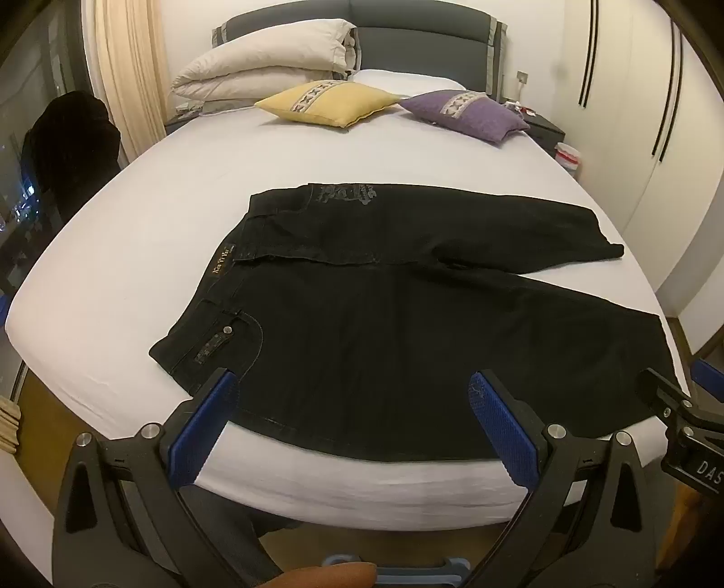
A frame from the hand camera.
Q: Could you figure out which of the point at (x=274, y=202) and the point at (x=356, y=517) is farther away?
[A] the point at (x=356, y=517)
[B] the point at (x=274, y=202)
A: [B]
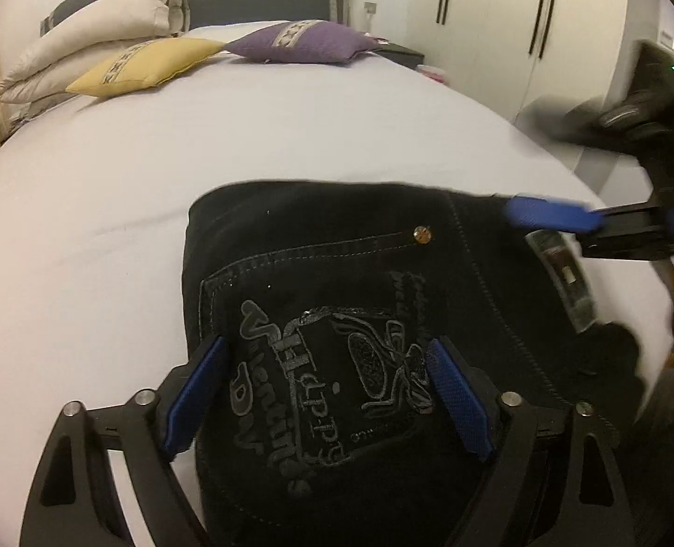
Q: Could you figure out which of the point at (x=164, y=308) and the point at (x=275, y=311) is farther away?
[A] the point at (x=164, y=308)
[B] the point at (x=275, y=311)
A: [A]
